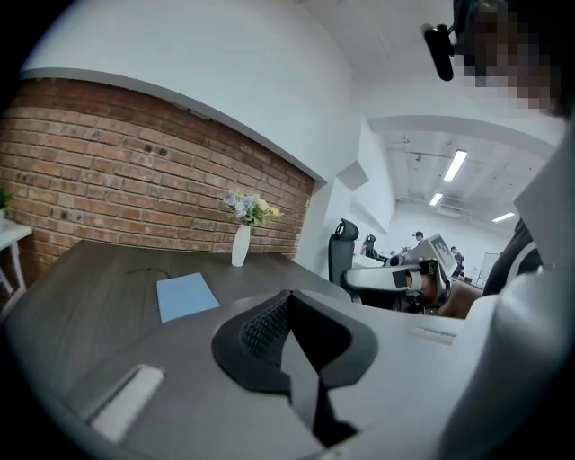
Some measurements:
Could you tell me how far apart the spot at column 317, row 104 and the spot at column 187, row 261 really are (cm)? Use a full sentence. -> The distance from the spot at column 317, row 104 to the spot at column 187, row 261 is 126.8 centimeters.
Camera-to-spot at column 254, row 309 range (cm)? Use a full sentence. -> Seen from the camera, the spot at column 254, row 309 lies at a depth of 7.8 centimeters.
I need the actual distance from the spot at column 254, row 309 to the spot at column 169, row 227, not the on-screen one. In cm, please. Use a full sentence. -> From the spot at column 254, row 309 to the spot at column 169, row 227 it is 70.2 centimeters.
Find how much deeper the spot at column 408, row 225 is than the spot at column 169, row 227 in this image. In cm, please. Use a full sentence. -> Relative to the camera, the spot at column 408, row 225 is deeper than the spot at column 169, row 227 by 406.4 centimeters.
the depth at the spot at column 192, row 180 (cm)? Use a full sentence. -> In this image, the depth of the spot at column 192, row 180 is roughly 54.9 centimeters.
